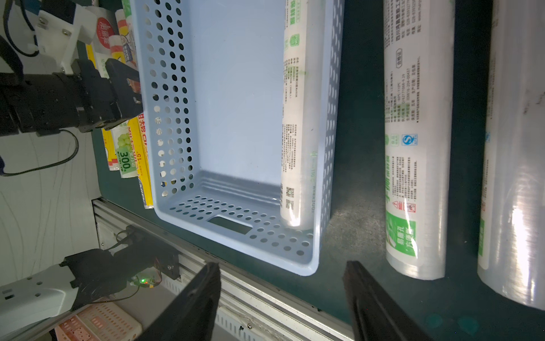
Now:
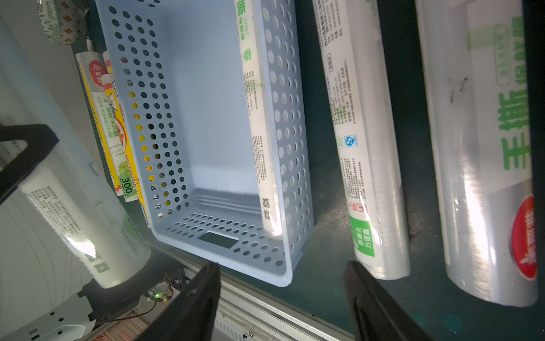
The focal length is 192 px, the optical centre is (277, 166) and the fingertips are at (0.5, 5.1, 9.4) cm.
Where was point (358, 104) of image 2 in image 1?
[425, 103]
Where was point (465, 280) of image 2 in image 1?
[505, 285]
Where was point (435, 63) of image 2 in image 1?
[512, 73]
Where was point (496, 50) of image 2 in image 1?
out of view
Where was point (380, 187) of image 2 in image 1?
[432, 189]
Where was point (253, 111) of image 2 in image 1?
[291, 98]
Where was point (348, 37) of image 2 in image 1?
[427, 35]
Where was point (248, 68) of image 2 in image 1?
[293, 54]
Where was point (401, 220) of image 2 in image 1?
[444, 224]
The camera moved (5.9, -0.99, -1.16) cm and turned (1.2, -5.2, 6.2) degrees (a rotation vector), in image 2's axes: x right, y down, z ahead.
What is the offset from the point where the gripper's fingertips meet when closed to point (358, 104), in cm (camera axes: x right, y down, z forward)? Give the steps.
Same point in image 1: (425, 103)
Lens distortion: small
Without the rotation = (425, 103) rotated by (-1.2, 5.2, -6.2) degrees = (445, 85)
Parallax in x = 445 - 358 = 87 px
Pixels from centre = 445 - 277 = 168 px
Depth = (focal length · move right - pixels from centre · move ahead) / parallax = (192 · 5.9 - 168 · (-1.16)) / 87 = (1132.8 - (-194.88)) / 87 = 1327.68 / 87 = 15.3 cm
Right of the camera ≈ 6.4 cm
Down from the camera ≈ -4.6 cm
From the fingertips = (right, down, depth) - fingertips = (6.4, -4.6, 15.3) - (0.5, 5.1, 9.4) = (5.9, -9.7, 5.9) cm
Between the fingers? no
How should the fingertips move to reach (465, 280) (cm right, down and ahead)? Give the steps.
Same point in image 1: (505, 285)
Lens distortion: small
Without the rotation = (505, 285) rotated by (-1.2, 5.2, -6.2) degrees = (570, 277)
Parallax in x = 570 - 465 = 105 px
Pixels from centre = 570 - 277 = 293 px
Depth = (focal length · move right - pixels from centre · move ahead) / parallax = (192 · 5.9 - 293 · (-1.16)) / 105 = (1132.8 - (-339.88)) / 105 = 1472.68 / 105 = 14.0 cm
Right of the camera ≈ 13.8 cm
Down from the camera ≈ 7.8 cm
From the fingertips = (right, down, depth) - fingertips = (13.8, 7.8, 14.0) - (0.5, 5.1, 9.4) = (13.3, 2.7, 4.6) cm
Between the fingers? no
